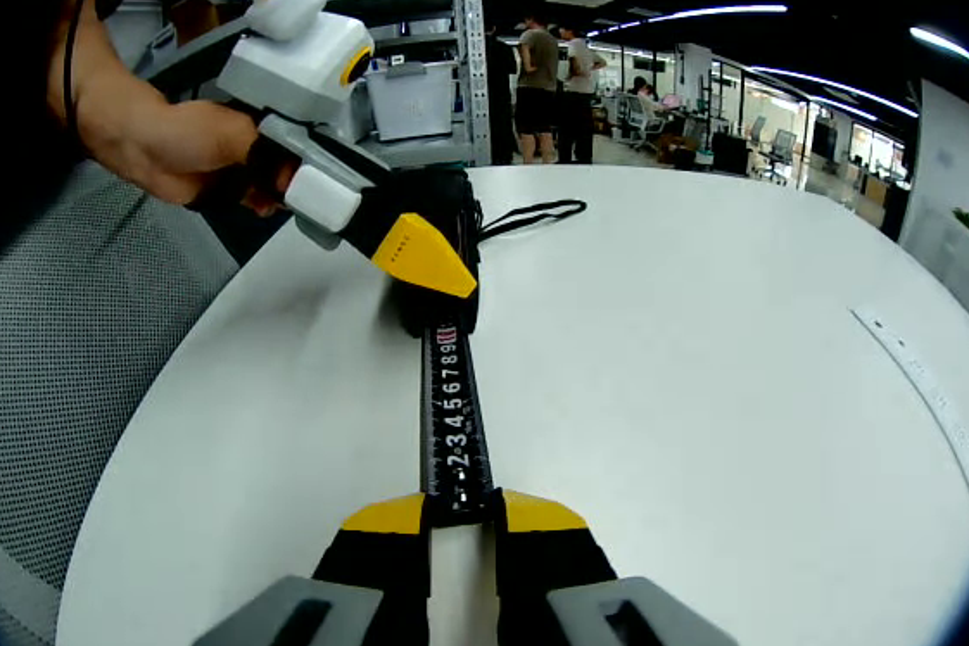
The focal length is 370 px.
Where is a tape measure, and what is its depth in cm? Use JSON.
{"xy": [455, 448], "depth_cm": 13.3}
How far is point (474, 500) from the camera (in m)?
0.11
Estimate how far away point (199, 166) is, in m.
0.14
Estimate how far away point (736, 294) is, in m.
0.22
